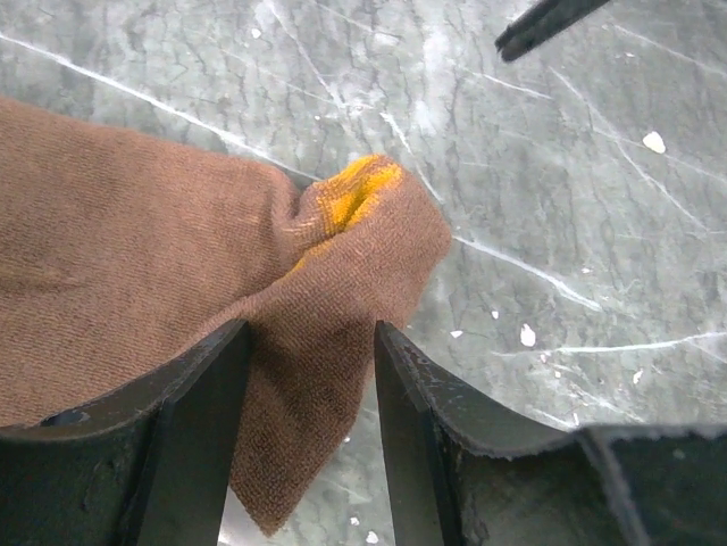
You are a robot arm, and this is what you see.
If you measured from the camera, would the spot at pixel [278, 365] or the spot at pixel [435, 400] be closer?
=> The spot at pixel [435, 400]
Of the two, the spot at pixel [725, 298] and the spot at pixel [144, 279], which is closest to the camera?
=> The spot at pixel [144, 279]
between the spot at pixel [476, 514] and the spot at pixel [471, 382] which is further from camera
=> The spot at pixel [471, 382]
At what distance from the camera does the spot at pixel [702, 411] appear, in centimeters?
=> Approximately 20.2 centimetres
